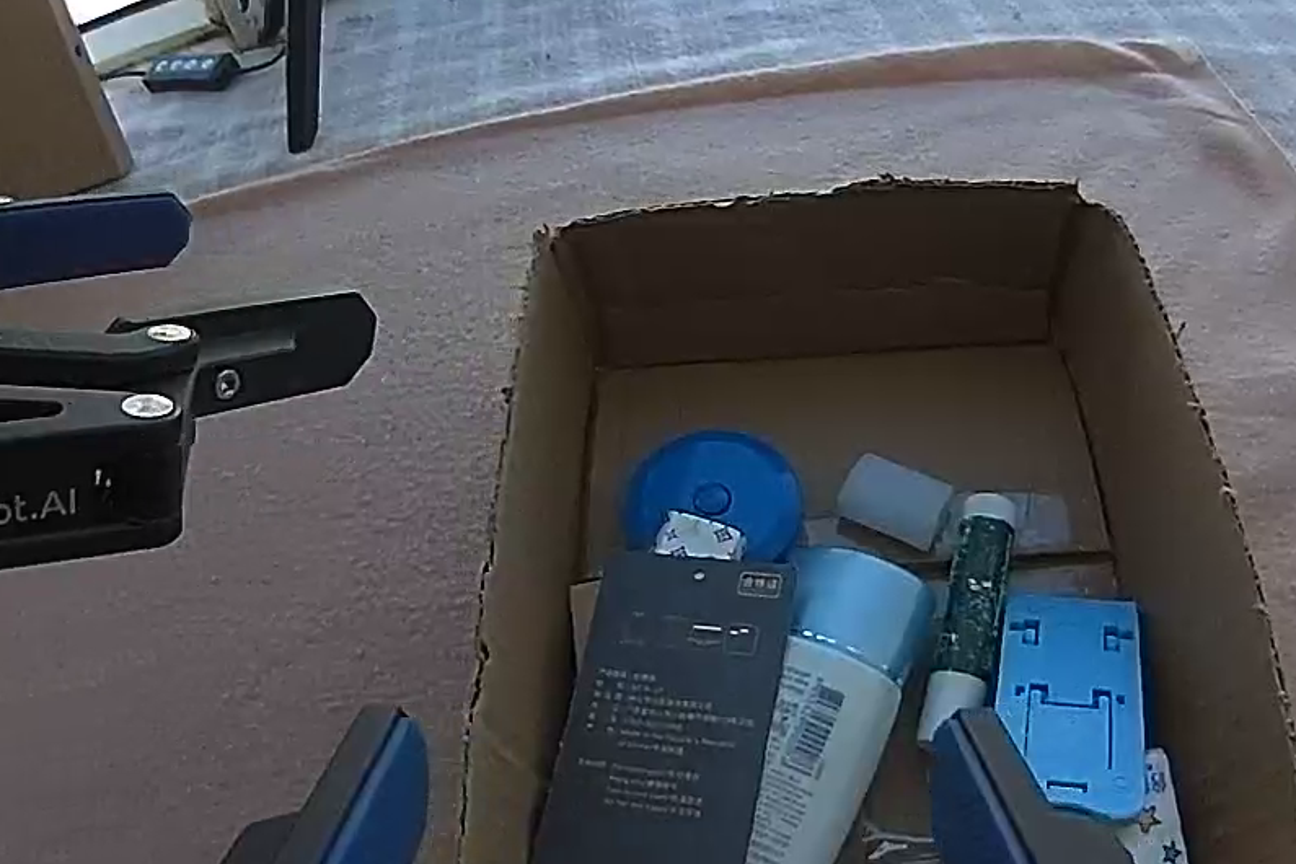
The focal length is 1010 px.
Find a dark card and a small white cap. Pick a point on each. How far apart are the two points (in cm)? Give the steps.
Dark card: at (654, 780), depth ≈ 21.3 cm
Small white cap: at (899, 501), depth ≈ 26.0 cm
Gap across the image ≈ 8.7 cm
Depth gap = 26.0 - 21.3 = 4.7 cm
Straight-line distance = √(gap across the image² + depth gap²) = √(8.7² + 4.7²) = 9.9 cm
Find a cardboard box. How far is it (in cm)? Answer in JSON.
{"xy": [972, 331], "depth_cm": 29.5}
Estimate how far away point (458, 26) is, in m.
0.466
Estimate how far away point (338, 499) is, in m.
0.308
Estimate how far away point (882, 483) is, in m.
0.263
